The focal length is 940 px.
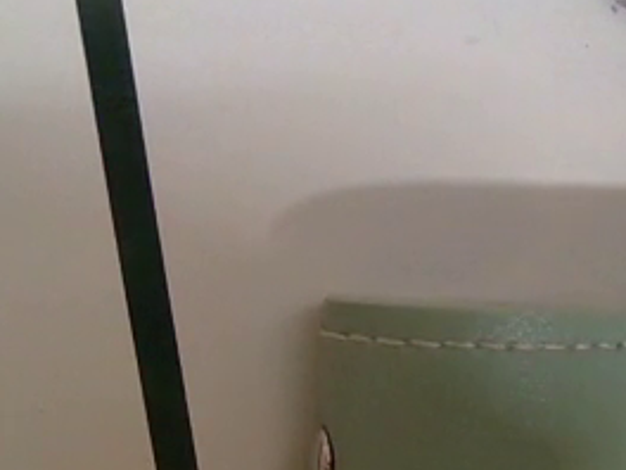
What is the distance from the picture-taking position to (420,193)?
3.91 inches

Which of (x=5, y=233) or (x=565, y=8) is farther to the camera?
(x=565, y=8)

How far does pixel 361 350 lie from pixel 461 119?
31 mm

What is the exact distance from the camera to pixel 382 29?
0.319 ft

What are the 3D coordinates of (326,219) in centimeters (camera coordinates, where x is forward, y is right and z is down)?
(9.4, 0.1, -0.1)

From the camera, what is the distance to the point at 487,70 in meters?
0.10

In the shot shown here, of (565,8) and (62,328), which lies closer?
(62,328)

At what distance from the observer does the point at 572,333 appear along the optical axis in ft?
0.27

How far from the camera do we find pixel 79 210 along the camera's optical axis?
0.08 meters

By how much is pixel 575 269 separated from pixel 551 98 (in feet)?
0.07

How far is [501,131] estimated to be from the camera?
104mm

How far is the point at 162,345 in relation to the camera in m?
0.09

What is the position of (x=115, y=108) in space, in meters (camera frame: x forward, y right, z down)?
(0.085, -0.017, -0.011)

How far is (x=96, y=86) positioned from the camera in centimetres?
8.5

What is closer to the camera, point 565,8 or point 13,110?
point 13,110

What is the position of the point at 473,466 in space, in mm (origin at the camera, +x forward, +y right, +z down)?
(82, 14, 21)

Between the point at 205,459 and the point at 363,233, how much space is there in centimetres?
2.7

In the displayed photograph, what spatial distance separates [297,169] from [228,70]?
1.1 cm

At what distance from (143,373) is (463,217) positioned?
0.125ft

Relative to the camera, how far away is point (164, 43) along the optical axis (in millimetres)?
87
